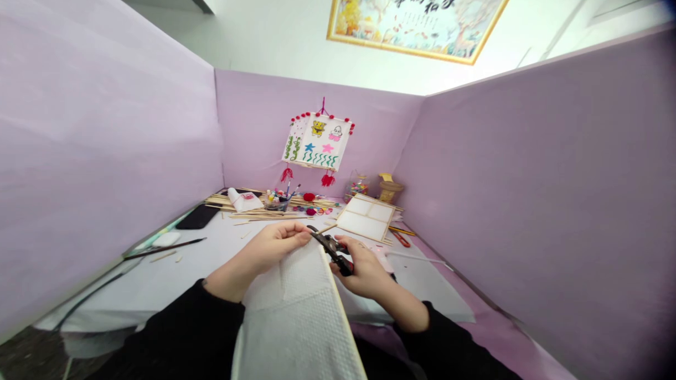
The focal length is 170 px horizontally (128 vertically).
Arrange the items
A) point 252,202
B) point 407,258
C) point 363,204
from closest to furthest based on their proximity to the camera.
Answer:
1. point 407,258
2. point 252,202
3. point 363,204

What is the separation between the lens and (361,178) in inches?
31.03

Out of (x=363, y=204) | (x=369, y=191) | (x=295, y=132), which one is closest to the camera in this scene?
(x=295, y=132)

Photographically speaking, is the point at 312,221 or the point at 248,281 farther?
the point at 312,221

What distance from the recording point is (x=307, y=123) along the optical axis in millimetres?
512

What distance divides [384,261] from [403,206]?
34.3cm

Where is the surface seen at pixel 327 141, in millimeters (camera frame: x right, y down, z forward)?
(-33, -195, 526)

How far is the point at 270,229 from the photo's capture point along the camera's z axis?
245mm

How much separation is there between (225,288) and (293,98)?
2.498ft

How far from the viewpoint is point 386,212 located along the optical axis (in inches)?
26.86

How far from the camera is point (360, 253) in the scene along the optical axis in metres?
0.31

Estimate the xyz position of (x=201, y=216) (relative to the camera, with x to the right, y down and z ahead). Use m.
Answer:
(-0.451, 0.117, 0.517)

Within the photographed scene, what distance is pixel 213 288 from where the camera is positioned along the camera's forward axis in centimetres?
19.0

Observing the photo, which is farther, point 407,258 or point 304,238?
point 407,258

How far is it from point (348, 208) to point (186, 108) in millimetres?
659

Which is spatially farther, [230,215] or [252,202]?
[252,202]

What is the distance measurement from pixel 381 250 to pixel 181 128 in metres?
0.71

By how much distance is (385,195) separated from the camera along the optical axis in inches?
29.65

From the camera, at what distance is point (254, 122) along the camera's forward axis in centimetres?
65.8

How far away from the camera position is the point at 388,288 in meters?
0.28

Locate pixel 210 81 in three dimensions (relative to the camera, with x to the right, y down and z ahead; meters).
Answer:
(-0.429, -0.489, 0.530)

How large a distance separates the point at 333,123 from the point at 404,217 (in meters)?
0.52

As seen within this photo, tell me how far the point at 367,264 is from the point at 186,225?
1.751ft
